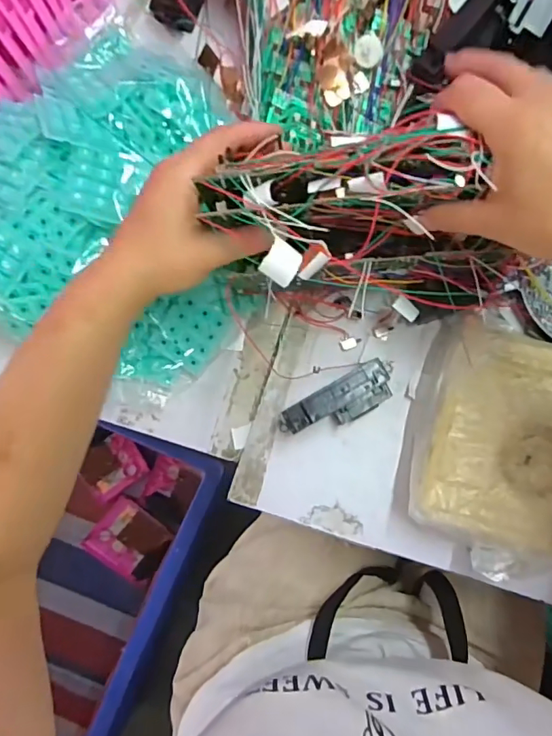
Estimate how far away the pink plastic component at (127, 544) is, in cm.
107.2
